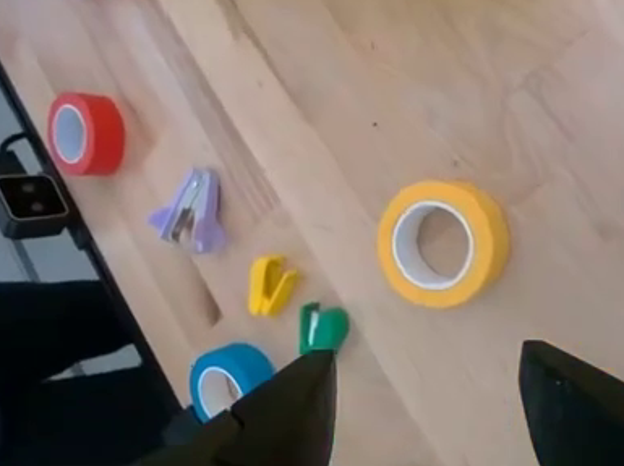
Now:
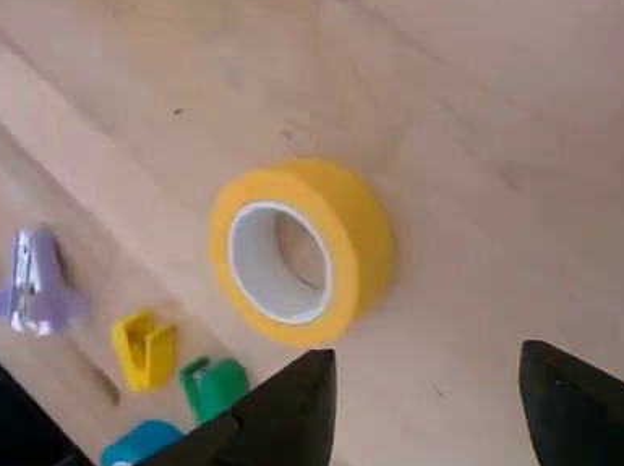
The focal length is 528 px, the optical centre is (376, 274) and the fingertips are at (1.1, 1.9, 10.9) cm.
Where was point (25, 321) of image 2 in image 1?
[184, 237]
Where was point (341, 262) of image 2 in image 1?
[481, 255]
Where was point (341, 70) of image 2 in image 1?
[512, 135]
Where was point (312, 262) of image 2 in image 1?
[440, 253]
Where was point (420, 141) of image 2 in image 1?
[551, 193]
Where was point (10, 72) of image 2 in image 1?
[241, 54]
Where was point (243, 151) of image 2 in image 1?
[416, 165]
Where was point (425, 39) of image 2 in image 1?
[577, 134]
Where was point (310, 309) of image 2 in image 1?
[442, 282]
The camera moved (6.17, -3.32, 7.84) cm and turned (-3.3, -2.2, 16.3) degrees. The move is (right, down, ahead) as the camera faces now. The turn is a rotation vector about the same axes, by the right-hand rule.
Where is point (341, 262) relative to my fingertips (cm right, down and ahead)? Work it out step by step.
Match in image 1: (481, 255)
Lens distortion: small
Corrected for the turn = (481, 255) rotated by (3.3, 2.2, -16.3) degrees = (489, 193)
Shift in x = 489 - 341 = 148 px
Pixels from centre = 489 - 376 = 113 px
Depth = (focal length * move right - pixels from centre * move ahead) / shift = (528 * 6.17 - 113 * 7.84) / 148 = (3257.76 - 885.92) / 148 = 2371.84 / 148 = 16.0 cm
Right of the camera = (x - centre x) * depth / focal length = (341 - 376) * 16.0 / 528 = -1.1 cm
Down from the camera = (y - centre y) * depth / focal length = (262 - 274) * 16.0 / 528 = -0.4 cm
From the fingertips = (right, down, depth) - fingertips = (-1.1, -0.4, 16.0) - (1.1, 1.9, 10.9) = (-2.2, -2.3, 5.1) cm
If I closed now, would that point be between the fingertips? no
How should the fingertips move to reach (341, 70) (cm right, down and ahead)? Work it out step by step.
Match in image 1: (512, 135)
Lens distortion: small
Corrected for the turn = (512, 135) rotated by (3.3, 2.2, -16.3) degrees = (486, 64)
Shift in x = 486 - 341 = 145 px
Pixels from centre = 486 - 376 = 110 px
Depth = (focal length * move right - pixels from centre * move ahead) / shift = (528 * 6.17 - 110 * 7.84) / 145 = (3257.76 - 862.4) / 145 = 2395.36 / 145 = 16.5 cm
Right of the camera = (x - centre x) * depth / focal length = (341 - 376) * 16.5 / 528 = -1.1 cm
Down from the camera = (y - centre y) * depth / focal length = (70 - 274) * 16.5 / 528 = -6.4 cm
From the fingertips = (right, down, depth) - fingertips = (-1.1, -6.4, 16.5) - (1.1, 1.9, 10.9) = (-2.2, -8.3, 5.6) cm
If I closed now, would that point be between the fingertips? no
